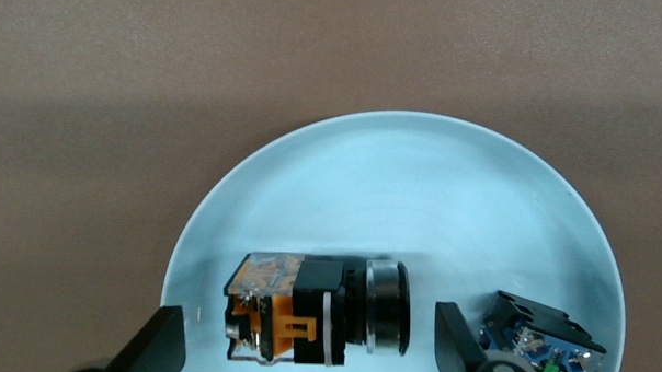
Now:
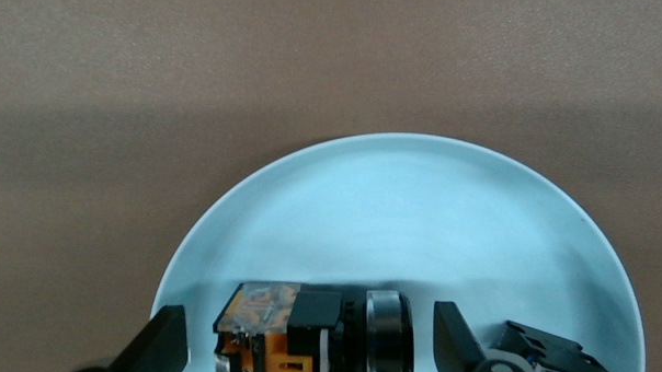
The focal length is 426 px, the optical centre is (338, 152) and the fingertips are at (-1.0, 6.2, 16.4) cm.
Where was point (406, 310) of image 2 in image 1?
[403, 277]
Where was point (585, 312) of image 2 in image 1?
[572, 282]
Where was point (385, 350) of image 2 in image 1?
[383, 314]
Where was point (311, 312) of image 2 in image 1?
[314, 278]
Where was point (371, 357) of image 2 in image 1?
[370, 319]
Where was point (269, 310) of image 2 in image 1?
[275, 276]
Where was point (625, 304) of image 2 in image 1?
[608, 275]
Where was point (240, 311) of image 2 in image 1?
[248, 277]
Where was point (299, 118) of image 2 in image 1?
[304, 98]
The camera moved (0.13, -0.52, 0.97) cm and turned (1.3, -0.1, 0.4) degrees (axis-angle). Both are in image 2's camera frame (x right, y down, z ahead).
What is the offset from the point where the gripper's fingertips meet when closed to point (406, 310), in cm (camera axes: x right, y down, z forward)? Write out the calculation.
Same point in image 1: (403, 277)
Lens distortion: small
Without the rotation = (403, 277) rotated by (-1.3, 0.1, -0.4) degrees = (405, 287)
Parallax in y = 287 − 310 = -23 px
Pixels from centre = 287 − 152 = 135 px
Depth = (focal length × move down − pixels from centre × move ahead) / parallax = (426 × (-0.52) − 135 × 0.97) / (-23) = (-221.52 − 130.95) / (-23) = -352.47 / (-23) = 15.3 cm
Right of the camera = (x − centre x) × depth / focal length = (406 − 338) × 15.3 / 426 = 2.4 cm
Down from the camera = (y − centre y) × depth / focal length = (310 − 152) × 15.3 / 426 = 5.7 cm
From the fingertips = (right, down, depth) − fingertips = (2.4, 5.7, 15.3) − (-1.0, 6.2, 16.4) = (3.4, -0.5, -1.1) cm
Between the fingers? maybe
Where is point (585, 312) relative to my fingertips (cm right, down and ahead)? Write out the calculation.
Same point in image 1: (572, 282)
Lens distortion: small
Without the rotation = (572, 282) rotated by (-1.3, 0.1, -0.4) degrees = (576, 291)
Parallax in y = 291 − 312 = -21 px
Pixels from centre = 291 − 152 = 139 px
Depth = (focal length × move down − pixels from centre × move ahead) / parallax = (426 × (-0.52) − 139 × 0.97) / (-21) = (-221.52 − 134.83) / (-21) = -356.35 / (-21) = 17.0 cm
Right of the camera ≈ 10.0 cm
Down from the camera ≈ 6.5 cm
From the fingertips = (right, down, depth) − fingertips = (10.0, 6.5, 17.0) − (-1.0, 6.2, 16.4) = (11.0, 0.3, 0.6) cm
Between the fingers? no
